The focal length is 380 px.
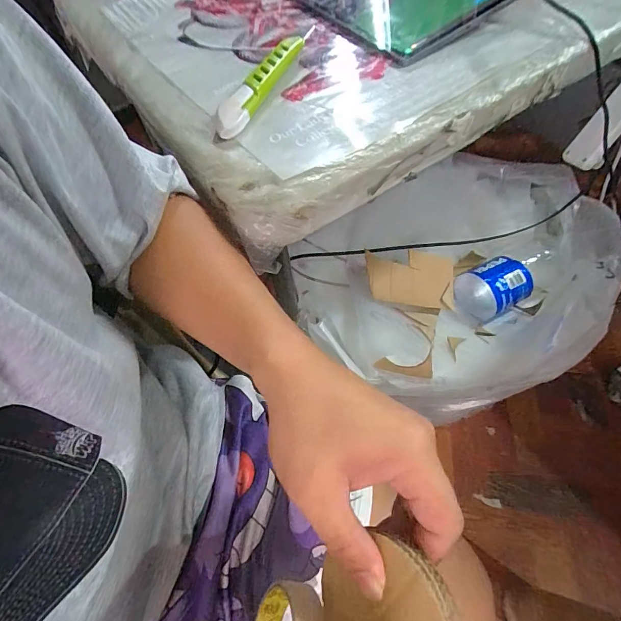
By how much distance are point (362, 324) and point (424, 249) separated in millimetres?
188

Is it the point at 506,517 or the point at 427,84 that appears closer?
the point at 427,84

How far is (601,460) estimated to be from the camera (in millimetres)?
887

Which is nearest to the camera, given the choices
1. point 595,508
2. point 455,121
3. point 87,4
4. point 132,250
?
point 132,250

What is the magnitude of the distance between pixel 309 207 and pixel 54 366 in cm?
19.7

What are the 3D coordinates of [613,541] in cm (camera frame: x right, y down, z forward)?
(62.4, 47.7, 78.6)

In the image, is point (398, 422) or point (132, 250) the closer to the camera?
point (398, 422)

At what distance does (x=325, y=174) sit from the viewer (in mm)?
301

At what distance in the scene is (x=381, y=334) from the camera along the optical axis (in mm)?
542

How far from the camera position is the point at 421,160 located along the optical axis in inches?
13.28

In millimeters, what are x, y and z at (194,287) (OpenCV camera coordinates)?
(-85, -17, 278)

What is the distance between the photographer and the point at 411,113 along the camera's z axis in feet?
1.11

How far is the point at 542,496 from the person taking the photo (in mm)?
838

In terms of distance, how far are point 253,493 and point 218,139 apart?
0.31 meters

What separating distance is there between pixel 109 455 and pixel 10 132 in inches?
7.16

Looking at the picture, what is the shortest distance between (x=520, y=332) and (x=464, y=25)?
1.318 feet

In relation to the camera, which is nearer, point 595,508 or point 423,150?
point 423,150

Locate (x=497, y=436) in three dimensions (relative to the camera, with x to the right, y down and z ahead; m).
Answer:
(0.447, 0.300, 0.910)

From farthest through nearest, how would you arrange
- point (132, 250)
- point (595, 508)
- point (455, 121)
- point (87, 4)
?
point (595, 508) → point (87, 4) → point (455, 121) → point (132, 250)

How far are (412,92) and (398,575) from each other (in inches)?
15.01

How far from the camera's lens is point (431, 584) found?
0.17m

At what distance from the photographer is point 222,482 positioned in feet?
1.07

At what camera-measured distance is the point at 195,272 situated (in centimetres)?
28.3
